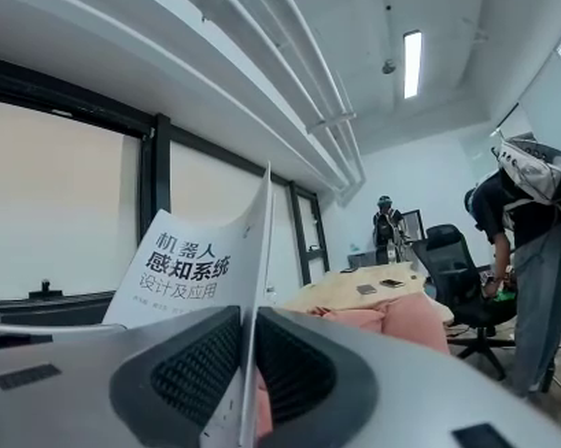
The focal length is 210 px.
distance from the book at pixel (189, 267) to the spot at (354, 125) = 3.197 metres
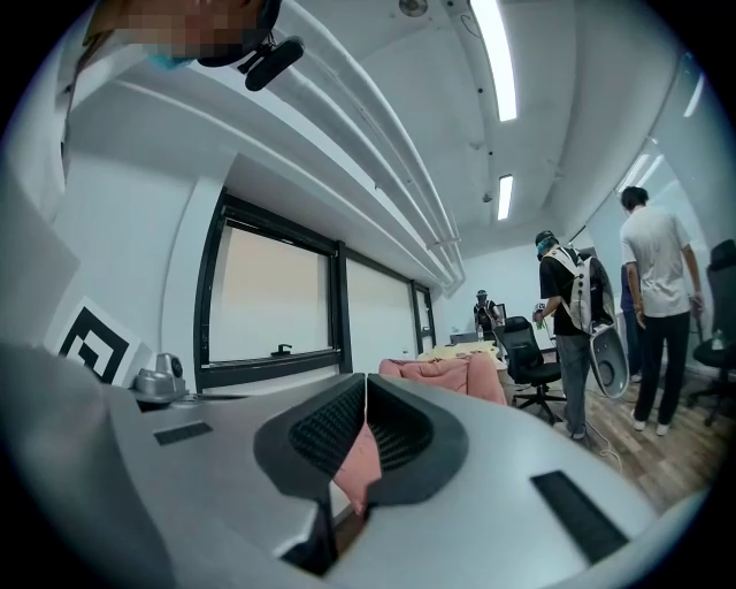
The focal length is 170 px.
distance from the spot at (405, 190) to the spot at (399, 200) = 0.099 metres
